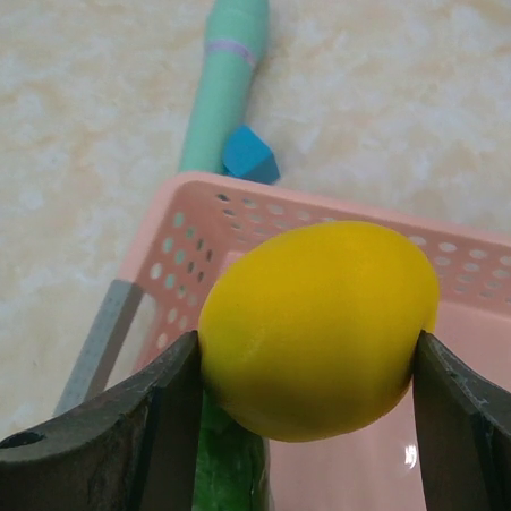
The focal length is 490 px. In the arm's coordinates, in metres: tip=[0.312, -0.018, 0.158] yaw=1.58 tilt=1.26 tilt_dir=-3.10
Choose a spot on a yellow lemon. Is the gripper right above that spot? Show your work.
Yellow lemon: at (321, 305)
Spot straight below the gripper: (313, 342)
Gap right in the picture ≈ 0.005 m
Gap up in the picture ≈ 0.001 m
Picture right, in the arm's axes = (cos(yaw), sin(yaw)) = (cos(1.58), sin(1.58)) = (-0.009, 1.000)
Picture up, in the arm's axes = (-sin(yaw), cos(yaw)) = (-1.000, -0.009)
Move = gap right · picture right + gap up · picture up = 0.005 · (-0.009, 1.000) + 0.001 · (-1.000, -0.009) = (-0.001, 0.005) m
Target = tip + move = (0.312, -0.018) + (-0.001, 0.005) = (0.311, -0.013) m
Distance to move = √((-0.001)² + 0.005²) = 0.005 m
Lined up (within 0.02 m)? 0.005 < 0.02, so yes
